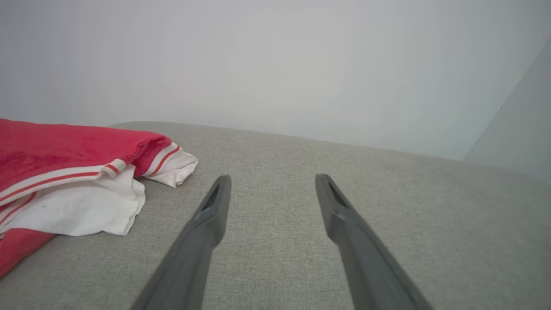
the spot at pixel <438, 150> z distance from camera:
26.5 inches.
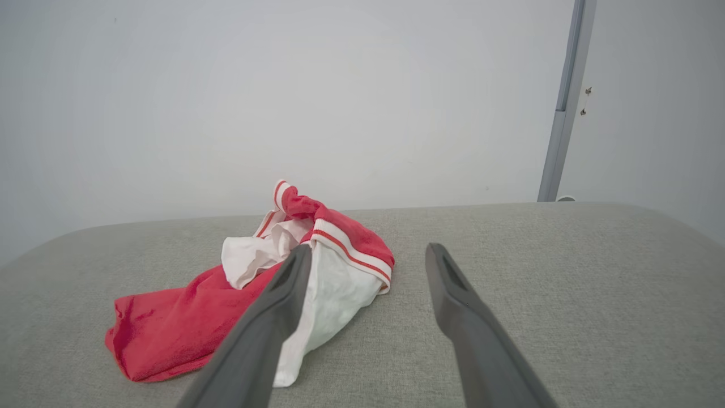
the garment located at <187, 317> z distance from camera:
8.5 inches.
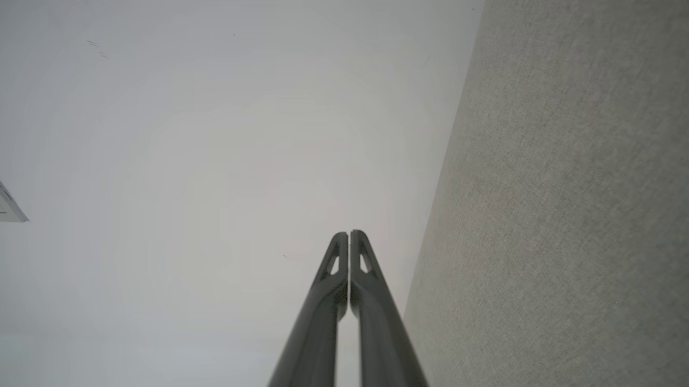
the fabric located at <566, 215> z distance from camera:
6.5 inches.
